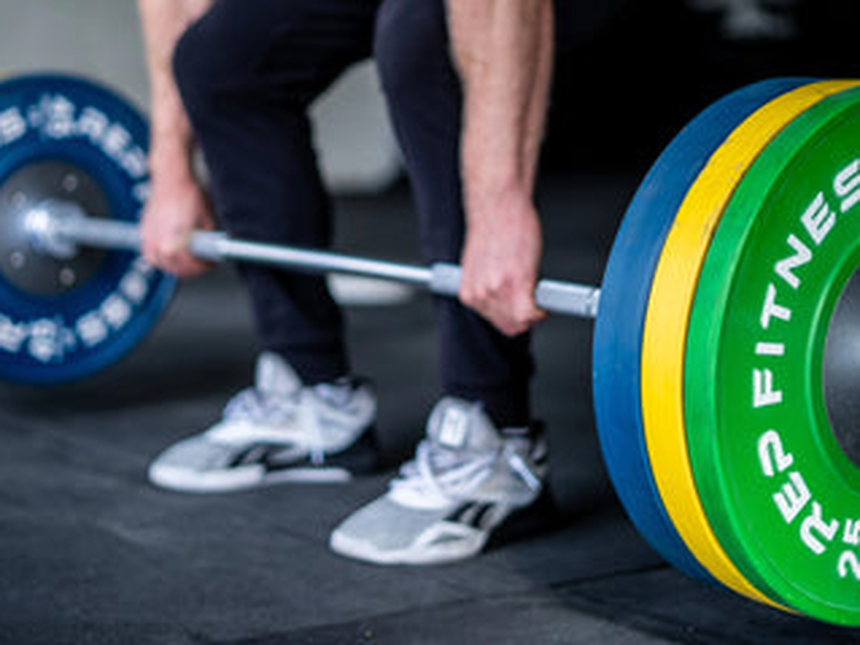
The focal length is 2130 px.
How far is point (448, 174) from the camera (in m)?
2.209
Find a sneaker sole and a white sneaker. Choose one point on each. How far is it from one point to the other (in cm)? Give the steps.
Sneaker sole: at (243, 479), depth ≈ 242.0 cm
White sneaker: at (276, 435), depth ≈ 246.0 cm
Offset across the image ≈ 5.7 cm
Depth offset = 246.0 - 242.0 = 4.0 cm
Straight-line distance = √(offset across the image² + depth offset²) = √(5.7² + 4.0²) = 7.0 cm
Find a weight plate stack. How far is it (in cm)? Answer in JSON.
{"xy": [823, 338], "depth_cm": 183.2}
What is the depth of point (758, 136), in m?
1.811
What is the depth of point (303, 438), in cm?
245.6
